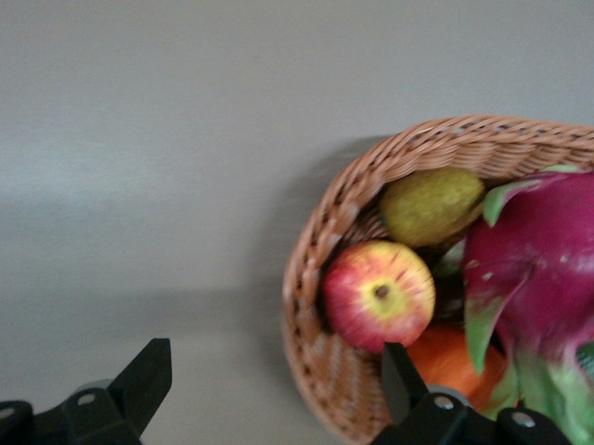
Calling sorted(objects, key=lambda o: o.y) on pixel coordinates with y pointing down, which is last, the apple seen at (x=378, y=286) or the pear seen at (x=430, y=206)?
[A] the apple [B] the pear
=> [A]
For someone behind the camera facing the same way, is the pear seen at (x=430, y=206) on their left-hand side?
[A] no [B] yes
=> [A]
